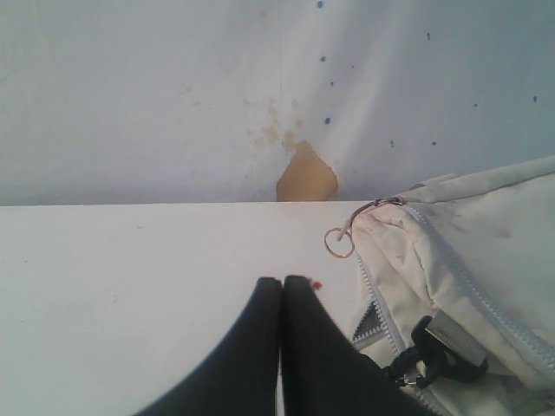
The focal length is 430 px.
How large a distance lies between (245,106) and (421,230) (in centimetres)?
48.3

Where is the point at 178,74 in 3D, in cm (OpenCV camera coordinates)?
(-16.7, -19.4, 72.8)

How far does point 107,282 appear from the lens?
1.801ft

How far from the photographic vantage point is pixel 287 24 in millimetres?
687

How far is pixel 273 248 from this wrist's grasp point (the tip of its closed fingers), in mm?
489

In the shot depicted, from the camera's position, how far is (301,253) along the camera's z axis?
58.8cm

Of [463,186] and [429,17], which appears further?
[429,17]

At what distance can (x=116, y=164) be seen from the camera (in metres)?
0.802

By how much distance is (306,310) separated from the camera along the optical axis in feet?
0.310

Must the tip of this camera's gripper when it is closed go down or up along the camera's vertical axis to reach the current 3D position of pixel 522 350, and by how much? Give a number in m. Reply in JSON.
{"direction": "down", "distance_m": 0.066}

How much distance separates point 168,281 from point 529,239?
0.399 metres

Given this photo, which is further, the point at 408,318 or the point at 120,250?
the point at 120,250

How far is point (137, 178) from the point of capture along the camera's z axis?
2.663 ft

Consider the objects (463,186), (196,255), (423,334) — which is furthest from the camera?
(196,255)

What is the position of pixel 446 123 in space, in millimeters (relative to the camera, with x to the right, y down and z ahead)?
(289, -111, 730)

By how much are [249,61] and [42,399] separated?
54.4 cm

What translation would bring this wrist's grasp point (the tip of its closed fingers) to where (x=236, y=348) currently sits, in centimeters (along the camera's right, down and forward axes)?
(-0.9, -0.2, -4.0)

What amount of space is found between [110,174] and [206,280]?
15.03 inches

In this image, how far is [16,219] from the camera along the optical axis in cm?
74.8

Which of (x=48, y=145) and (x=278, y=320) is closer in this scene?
(x=278, y=320)

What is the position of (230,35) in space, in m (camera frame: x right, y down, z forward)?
(-0.075, -0.251, 0.698)

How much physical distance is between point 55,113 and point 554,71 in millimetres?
842

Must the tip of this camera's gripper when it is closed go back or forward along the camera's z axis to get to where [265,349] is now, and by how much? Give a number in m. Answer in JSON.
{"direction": "back", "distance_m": 0.040}

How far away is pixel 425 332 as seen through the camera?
28.4 cm

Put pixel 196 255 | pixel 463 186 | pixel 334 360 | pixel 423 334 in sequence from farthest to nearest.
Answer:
pixel 196 255 → pixel 463 186 → pixel 423 334 → pixel 334 360

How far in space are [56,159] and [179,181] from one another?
0.759ft

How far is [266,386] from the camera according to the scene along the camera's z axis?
2.65 inches
